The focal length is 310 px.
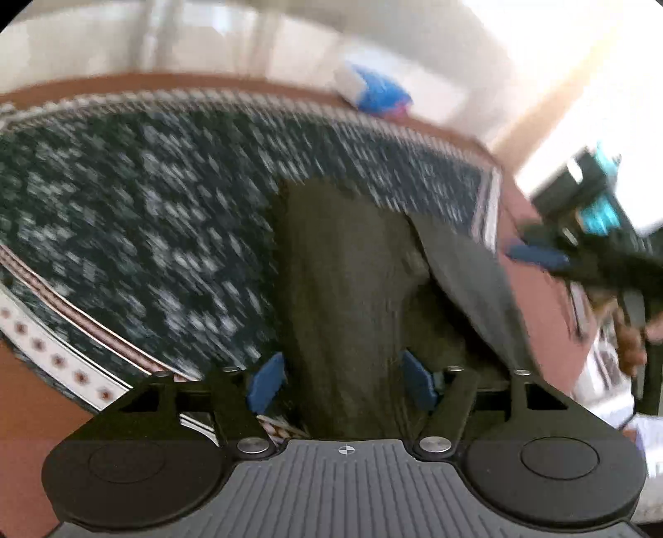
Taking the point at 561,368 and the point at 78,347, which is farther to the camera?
the point at 561,368

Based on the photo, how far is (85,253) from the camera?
17.7cm

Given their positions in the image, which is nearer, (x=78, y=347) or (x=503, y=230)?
(x=78, y=347)

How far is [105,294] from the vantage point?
0.568 feet

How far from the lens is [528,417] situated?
0.199ft

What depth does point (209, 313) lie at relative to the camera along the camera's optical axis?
0.682 feet

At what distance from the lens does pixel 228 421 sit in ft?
0.225

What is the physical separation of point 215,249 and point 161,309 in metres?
0.069

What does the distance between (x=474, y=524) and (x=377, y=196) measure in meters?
0.363

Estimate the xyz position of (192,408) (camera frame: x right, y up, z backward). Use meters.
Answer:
(-0.045, -0.040, -0.083)

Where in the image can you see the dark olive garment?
[352, 289]

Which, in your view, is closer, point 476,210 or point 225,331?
point 225,331

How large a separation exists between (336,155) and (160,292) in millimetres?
280

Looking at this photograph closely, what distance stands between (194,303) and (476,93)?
1.995ft

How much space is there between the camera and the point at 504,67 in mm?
428

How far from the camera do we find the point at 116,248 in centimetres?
19.3

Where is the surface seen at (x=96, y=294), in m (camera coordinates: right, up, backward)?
(-0.171, -0.010, -0.170)

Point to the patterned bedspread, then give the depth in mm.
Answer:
(145, 207), 223 mm

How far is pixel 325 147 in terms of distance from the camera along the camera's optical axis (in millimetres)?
382
